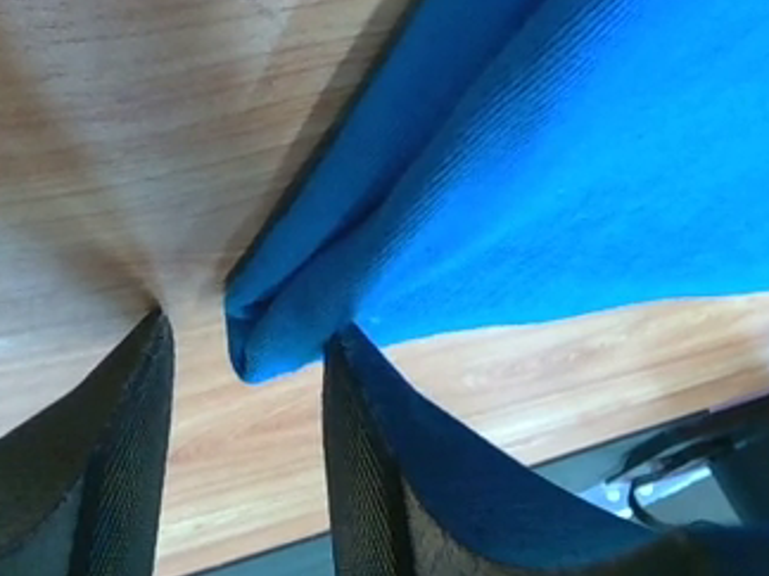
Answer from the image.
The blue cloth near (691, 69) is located 76mm from the end effector's fingertips.
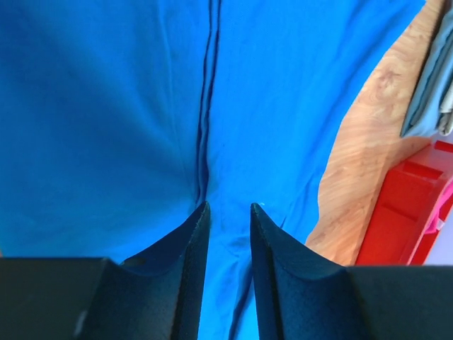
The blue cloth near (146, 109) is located 66mm from the end effector's fingertips.
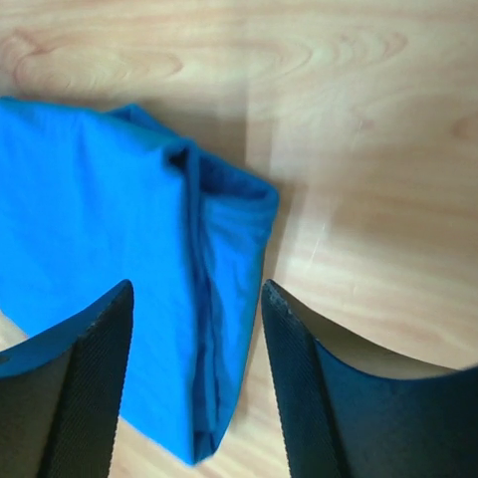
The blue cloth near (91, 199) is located 105mm from the end effector's fingertips.
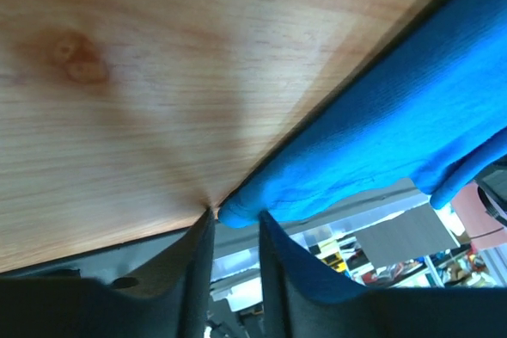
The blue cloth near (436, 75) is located 98mm from the end effector's fingertips.
